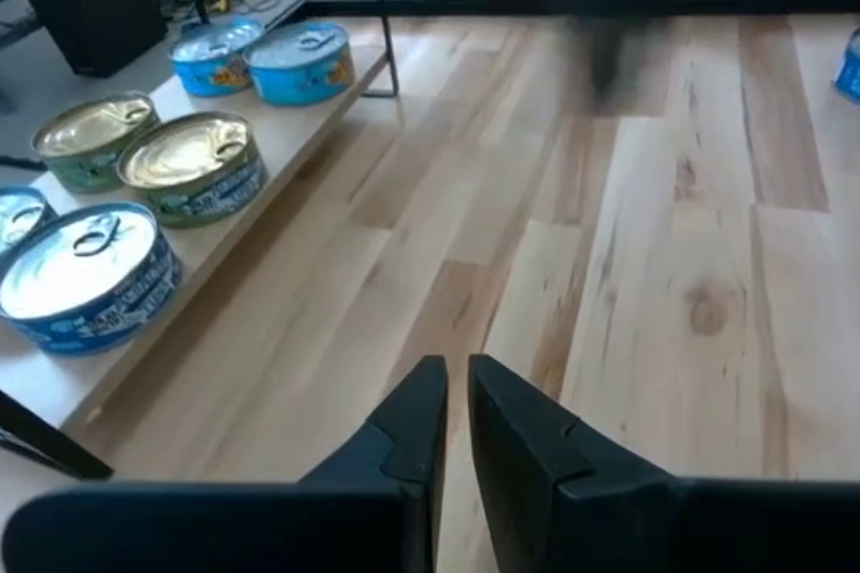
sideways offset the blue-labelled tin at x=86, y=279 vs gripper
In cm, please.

17.1cm left

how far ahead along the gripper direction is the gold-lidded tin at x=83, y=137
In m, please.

approximately 0.273m

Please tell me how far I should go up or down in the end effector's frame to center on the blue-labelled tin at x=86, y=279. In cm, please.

2.5cm down

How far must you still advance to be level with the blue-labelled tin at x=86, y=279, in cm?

approximately 14.2cm

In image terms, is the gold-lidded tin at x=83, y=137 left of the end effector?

yep

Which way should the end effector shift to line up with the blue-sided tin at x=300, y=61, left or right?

left

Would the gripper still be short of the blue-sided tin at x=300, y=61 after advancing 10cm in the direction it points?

yep

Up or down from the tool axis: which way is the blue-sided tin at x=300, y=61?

up

